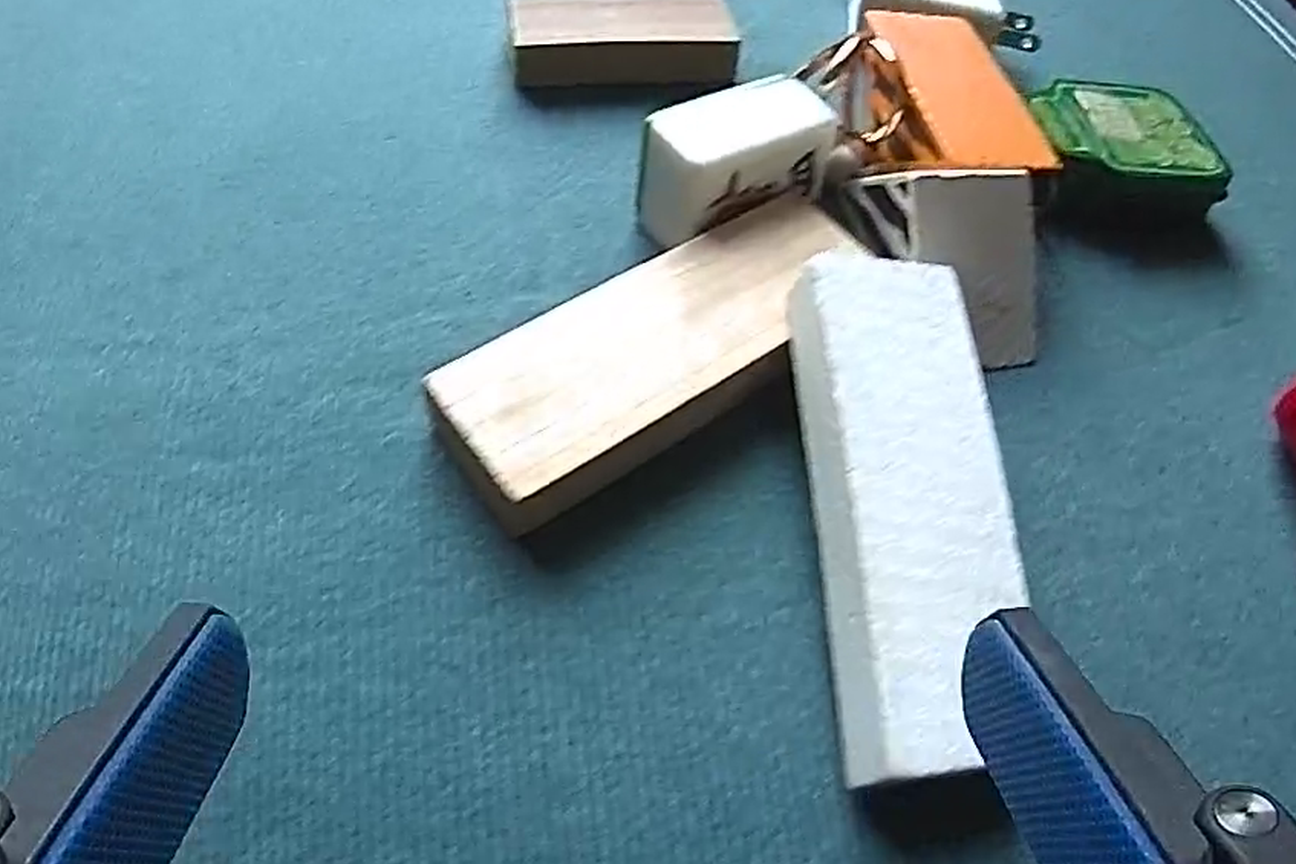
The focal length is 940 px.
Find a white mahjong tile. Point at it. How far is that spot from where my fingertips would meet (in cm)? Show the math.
Where the fingertips would meet: at (595, 587), depth: about 13.1 cm
White mahjong tile: at (738, 161), depth: about 18.3 cm
Ahead = object depth - fingertip depth = 18.3 - 13.1 = 5.2 cm
Right of the fingertips: about 2.8 cm
Down from the fingertips: about -7.1 cm
Straight-line distance = sqrt(ahead^2 + right^2 + down^2) = sqrt(5.2^2 + 2.8^2 + (-7.1)^2) = 9.2 cm
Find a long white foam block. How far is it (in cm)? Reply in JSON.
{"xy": [906, 520], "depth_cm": 13.8}
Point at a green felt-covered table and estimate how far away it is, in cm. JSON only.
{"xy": [141, 260], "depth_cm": 19.2}
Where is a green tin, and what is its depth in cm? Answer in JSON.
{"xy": [1128, 138], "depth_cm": 21.2}
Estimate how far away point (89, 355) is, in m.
0.175
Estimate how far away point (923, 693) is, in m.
0.124
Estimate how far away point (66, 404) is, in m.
0.167
